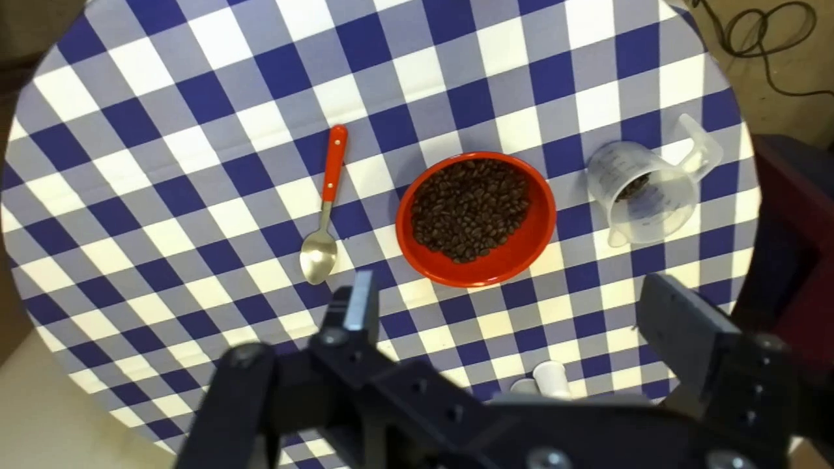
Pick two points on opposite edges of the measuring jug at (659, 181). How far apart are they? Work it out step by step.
Real span ~ 13.1 cm
Opposite edges: (601, 205), (720, 158)
Apparent span = sqrt((720 - 601)**2 + (205 - 158)**2) = 128 px
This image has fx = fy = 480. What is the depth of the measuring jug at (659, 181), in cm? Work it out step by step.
Distance = focal length * real span / apparent span = 480 * 13.1 / 128 = 49.1 cm
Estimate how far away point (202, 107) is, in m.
0.466
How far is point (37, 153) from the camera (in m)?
0.486
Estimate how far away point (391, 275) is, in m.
0.585
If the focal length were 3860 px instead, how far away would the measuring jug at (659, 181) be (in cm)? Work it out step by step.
Distance = focal length * real span / apparent span = 3860 * 13.1 / 128 = 395.0 cm
